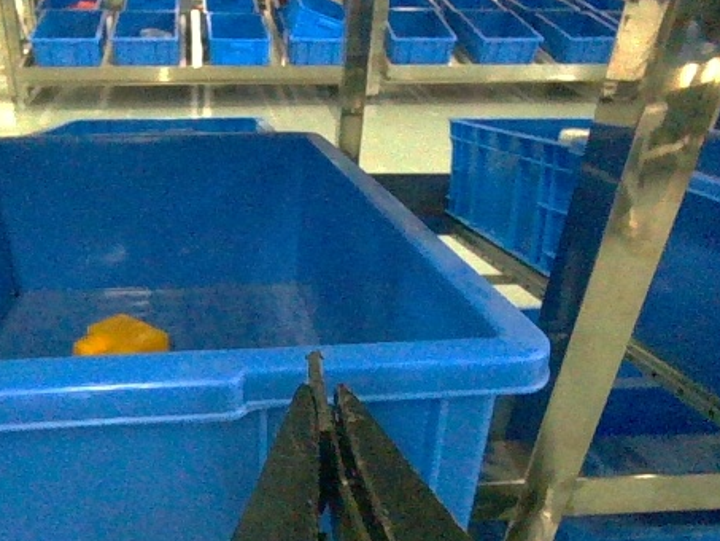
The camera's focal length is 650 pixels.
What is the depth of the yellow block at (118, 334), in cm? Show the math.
Actual span ≈ 6.9 cm
Edge pixels: (82, 336), (165, 332)
Span in pixels = sqrt((165 - 82)^2 + (336 - 332)^2) = 83 px
Depth = focal length * actual span / span in pixels = 650 * 6.9 / 83 = 54.0 cm
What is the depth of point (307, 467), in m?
0.079
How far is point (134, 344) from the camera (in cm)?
51.5
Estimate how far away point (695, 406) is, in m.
0.568
